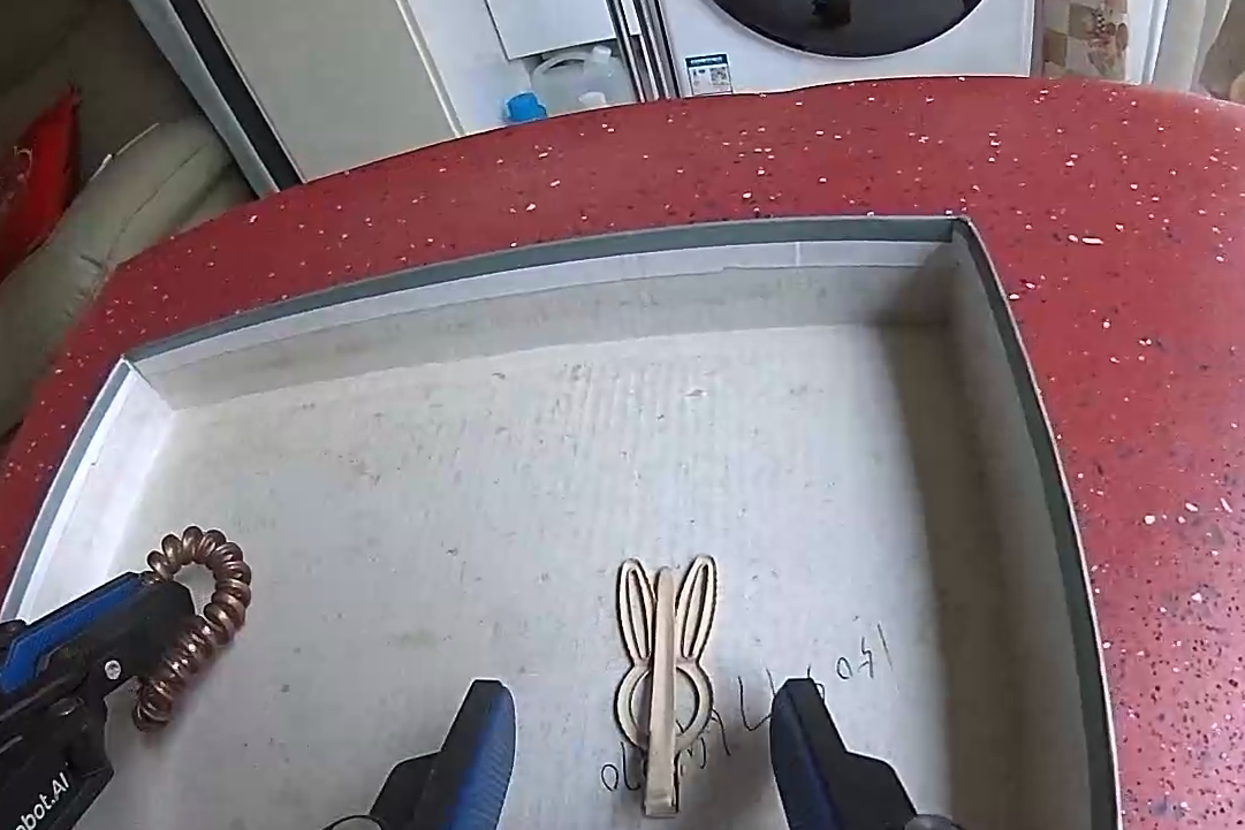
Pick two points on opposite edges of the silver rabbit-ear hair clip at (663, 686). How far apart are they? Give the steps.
Actual span: about 1.9 cm
Edges: (619, 686), (711, 687)
Apparent span = sqrt((711 - 619)^2 + (687 - 686)^2) = 92 px
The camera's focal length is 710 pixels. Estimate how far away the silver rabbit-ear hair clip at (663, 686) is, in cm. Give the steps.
Depth = focal length * actual span / apparent span = 710 * 1.9 / 92 = 14.7 cm
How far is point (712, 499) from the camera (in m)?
0.164
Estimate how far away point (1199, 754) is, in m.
0.109
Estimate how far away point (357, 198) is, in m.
0.299
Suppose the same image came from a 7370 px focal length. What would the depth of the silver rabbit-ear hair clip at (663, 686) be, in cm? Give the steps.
Depth = focal length * actual span / apparent span = 7370 * 1.9 / 92 = 152.2 cm
